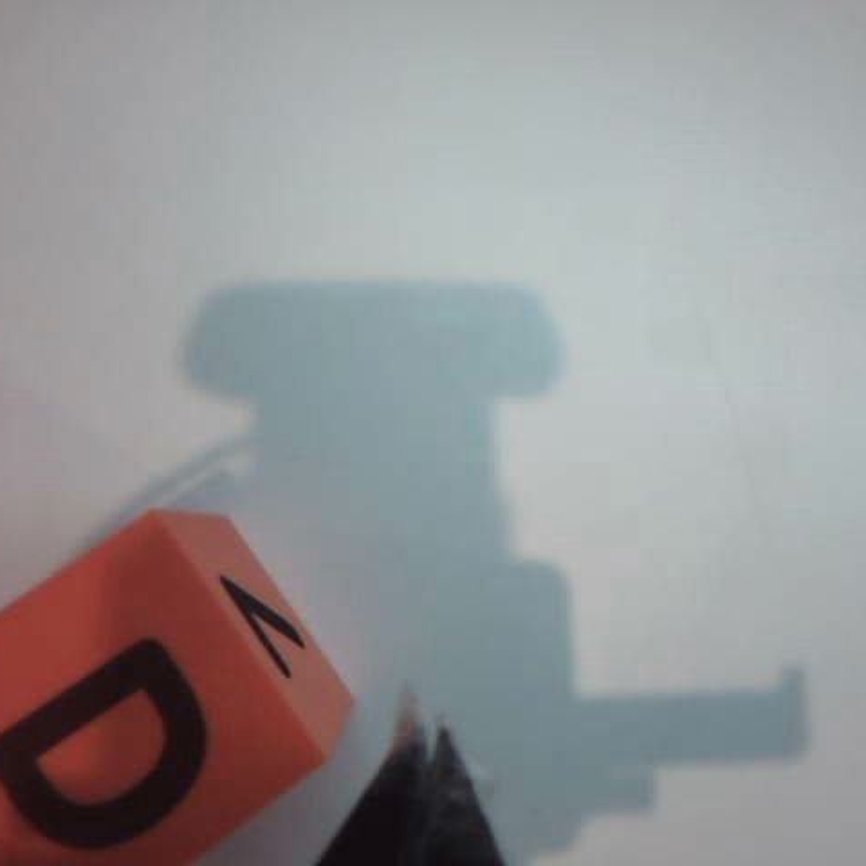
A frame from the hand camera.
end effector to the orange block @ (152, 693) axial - 2.9 centimeters
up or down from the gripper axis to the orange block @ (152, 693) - down
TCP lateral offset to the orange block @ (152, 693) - 4.9 centimeters to the left
